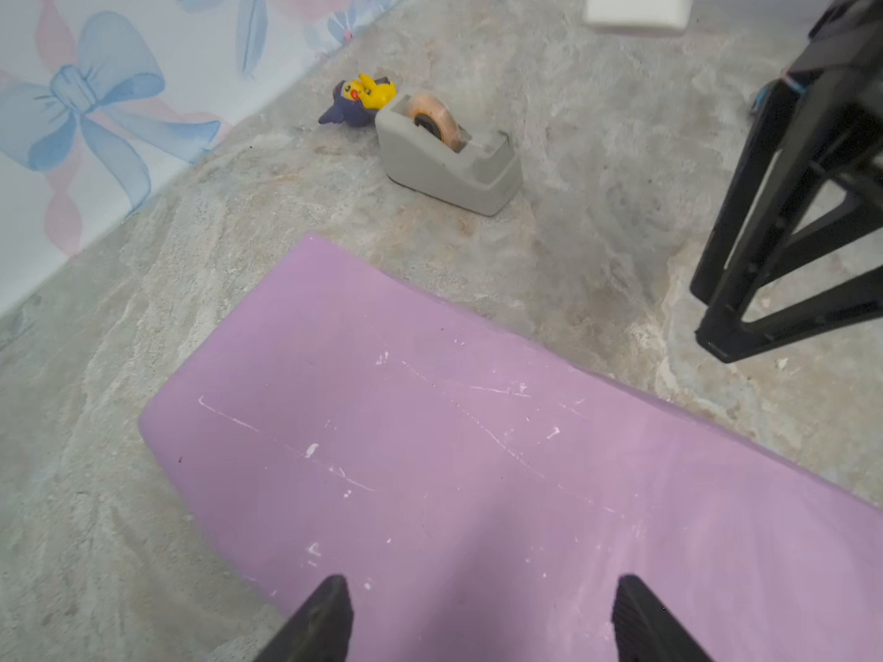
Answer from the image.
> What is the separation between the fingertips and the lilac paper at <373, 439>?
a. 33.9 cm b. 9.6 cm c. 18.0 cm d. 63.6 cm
b
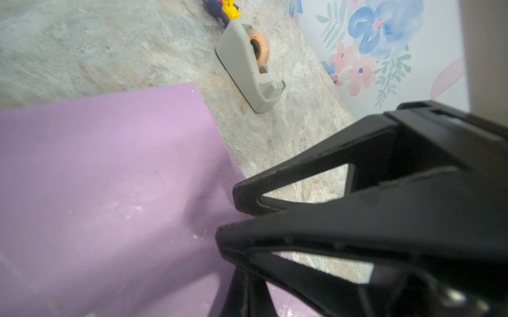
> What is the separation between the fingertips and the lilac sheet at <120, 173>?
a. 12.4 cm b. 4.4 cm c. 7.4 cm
c
